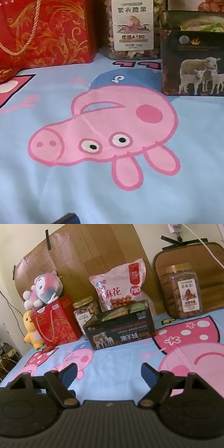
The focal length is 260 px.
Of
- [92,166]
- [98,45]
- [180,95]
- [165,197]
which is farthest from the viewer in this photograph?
[98,45]

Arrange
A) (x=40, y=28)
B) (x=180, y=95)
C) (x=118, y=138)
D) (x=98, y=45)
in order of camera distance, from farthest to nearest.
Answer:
(x=98, y=45)
(x=40, y=28)
(x=180, y=95)
(x=118, y=138)

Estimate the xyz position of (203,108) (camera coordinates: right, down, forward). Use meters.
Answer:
(0.105, -0.006, 0.288)

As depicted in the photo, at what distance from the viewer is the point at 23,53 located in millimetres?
441

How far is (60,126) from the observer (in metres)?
0.29

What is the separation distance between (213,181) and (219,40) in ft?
0.53

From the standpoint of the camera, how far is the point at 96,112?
0.30 metres

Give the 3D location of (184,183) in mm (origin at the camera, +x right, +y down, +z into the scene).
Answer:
(60, 59, 206)

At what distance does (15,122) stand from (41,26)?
17.9cm

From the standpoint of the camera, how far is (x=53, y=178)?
0.23 m

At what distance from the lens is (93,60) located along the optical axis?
448mm

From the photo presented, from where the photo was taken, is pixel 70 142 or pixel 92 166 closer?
pixel 92 166

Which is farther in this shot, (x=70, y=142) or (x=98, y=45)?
(x=98, y=45)

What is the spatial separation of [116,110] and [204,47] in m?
0.12

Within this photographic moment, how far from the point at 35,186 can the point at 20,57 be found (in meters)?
0.29

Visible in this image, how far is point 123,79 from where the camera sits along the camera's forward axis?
36.7 cm

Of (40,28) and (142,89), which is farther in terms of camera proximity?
(40,28)

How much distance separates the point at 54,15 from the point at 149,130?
0.26 metres

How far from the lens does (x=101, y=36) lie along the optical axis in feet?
1.58

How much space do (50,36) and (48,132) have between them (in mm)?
200

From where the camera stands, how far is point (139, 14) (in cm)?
38.0

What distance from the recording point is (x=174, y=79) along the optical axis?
305 mm

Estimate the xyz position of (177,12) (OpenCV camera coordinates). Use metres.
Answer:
(0.093, -0.156, 0.374)
